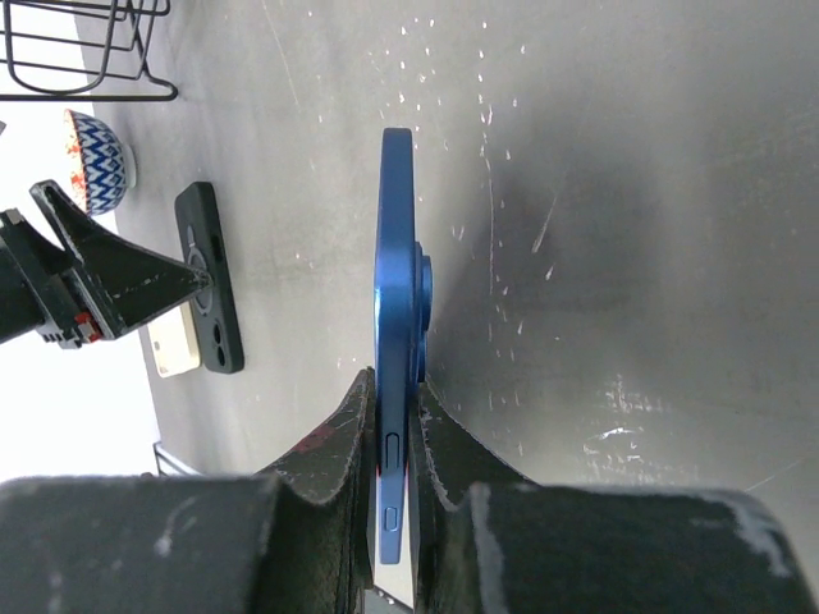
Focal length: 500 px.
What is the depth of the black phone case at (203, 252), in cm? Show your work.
Actual size ≈ 14.9 cm
Edges: (191, 184), (225, 373)
Size in pixels = √((225 - 191)² + (373 - 184)²) = 192 px
Depth = focal length × actual size / size in pixels = 500 × 14.9 / 192 = 38.8 cm
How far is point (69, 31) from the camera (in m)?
0.737
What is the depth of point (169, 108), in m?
0.431
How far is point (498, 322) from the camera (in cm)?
17.5
